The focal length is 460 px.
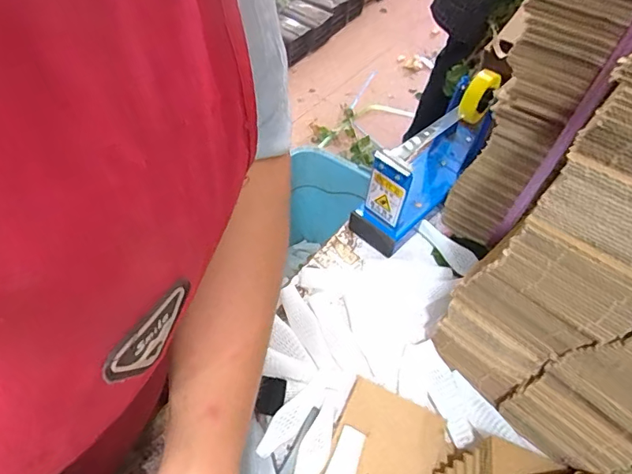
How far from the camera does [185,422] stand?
0.804ft

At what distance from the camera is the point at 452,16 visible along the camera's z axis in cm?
134.3

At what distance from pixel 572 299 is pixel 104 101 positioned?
0.909 feet

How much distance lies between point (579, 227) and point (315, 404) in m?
0.245

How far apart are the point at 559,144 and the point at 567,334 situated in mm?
164

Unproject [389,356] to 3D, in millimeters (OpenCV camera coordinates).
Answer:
(67, 112, 439)

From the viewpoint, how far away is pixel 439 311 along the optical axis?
0.465m

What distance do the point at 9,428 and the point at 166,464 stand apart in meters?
0.135

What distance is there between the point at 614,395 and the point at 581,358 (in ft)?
0.100

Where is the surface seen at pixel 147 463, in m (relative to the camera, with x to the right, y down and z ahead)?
(-0.141, 0.188, 0.372)

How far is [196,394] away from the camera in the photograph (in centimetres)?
24.7

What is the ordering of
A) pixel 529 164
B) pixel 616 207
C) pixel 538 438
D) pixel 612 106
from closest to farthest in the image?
pixel 612 106 → pixel 616 207 → pixel 538 438 → pixel 529 164

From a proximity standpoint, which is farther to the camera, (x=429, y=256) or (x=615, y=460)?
(x=429, y=256)

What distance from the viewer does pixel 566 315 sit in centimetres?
30.1

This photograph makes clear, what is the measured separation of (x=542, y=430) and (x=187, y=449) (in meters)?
0.287

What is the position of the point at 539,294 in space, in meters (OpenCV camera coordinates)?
(0.140, 0.037, 0.305)

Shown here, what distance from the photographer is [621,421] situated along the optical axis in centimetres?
32.2

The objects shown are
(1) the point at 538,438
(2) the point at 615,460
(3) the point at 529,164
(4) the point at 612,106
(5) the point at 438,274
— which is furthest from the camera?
(5) the point at 438,274

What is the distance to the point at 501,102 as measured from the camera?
1.334 feet

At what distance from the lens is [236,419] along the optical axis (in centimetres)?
25.6

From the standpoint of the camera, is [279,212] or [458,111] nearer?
[279,212]

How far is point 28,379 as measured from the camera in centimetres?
12.1

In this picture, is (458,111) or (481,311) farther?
(458,111)
